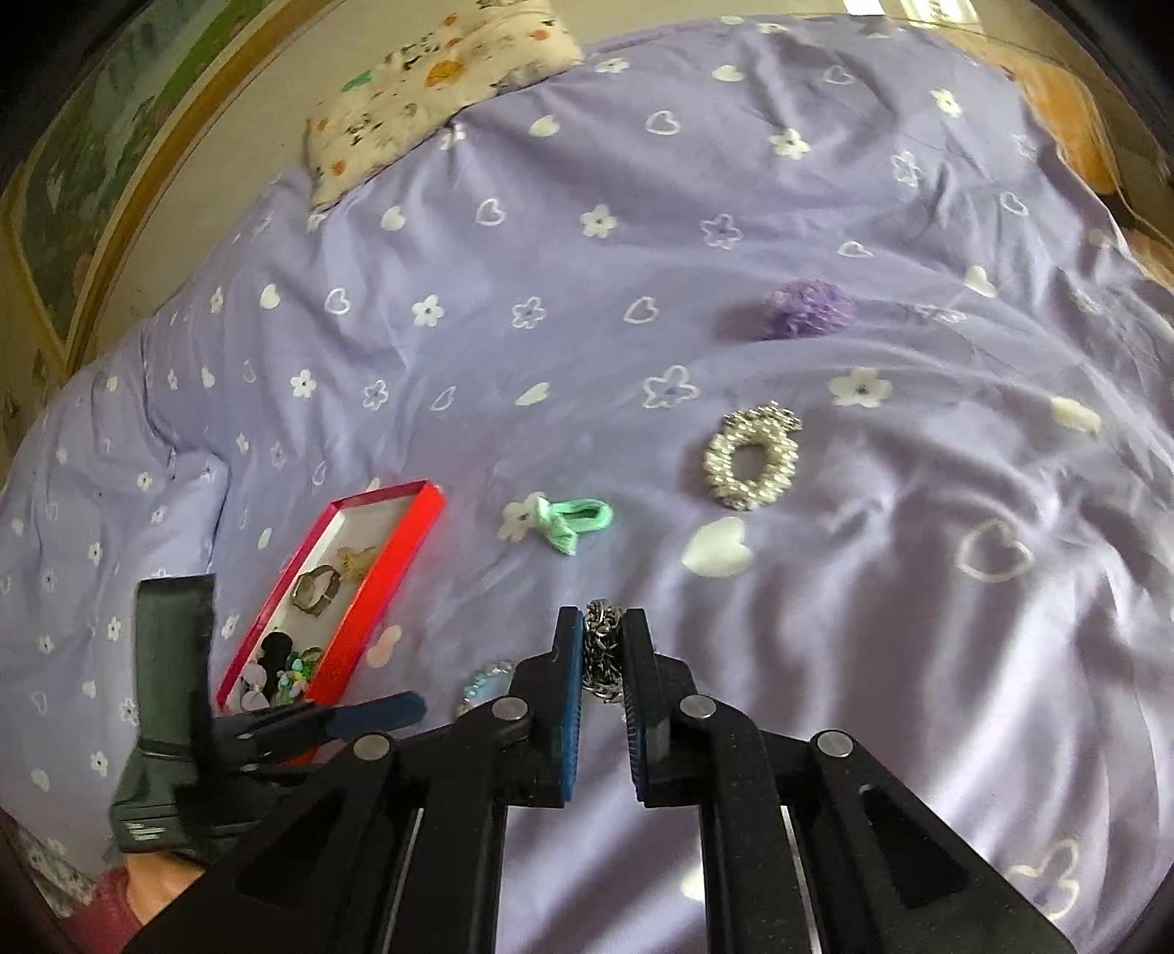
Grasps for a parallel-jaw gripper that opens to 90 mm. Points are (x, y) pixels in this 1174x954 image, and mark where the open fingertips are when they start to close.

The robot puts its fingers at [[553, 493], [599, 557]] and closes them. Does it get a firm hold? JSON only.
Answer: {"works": true}

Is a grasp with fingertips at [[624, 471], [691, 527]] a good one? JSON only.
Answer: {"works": false, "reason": "misses"}

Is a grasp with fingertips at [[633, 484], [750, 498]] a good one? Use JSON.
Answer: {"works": false, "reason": "slips"}

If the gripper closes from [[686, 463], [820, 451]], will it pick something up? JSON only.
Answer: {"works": true}

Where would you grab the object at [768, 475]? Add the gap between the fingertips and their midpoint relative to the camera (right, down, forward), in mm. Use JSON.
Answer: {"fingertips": [[699, 461], [807, 456]], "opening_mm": 67, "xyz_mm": [89, -26, 249]}

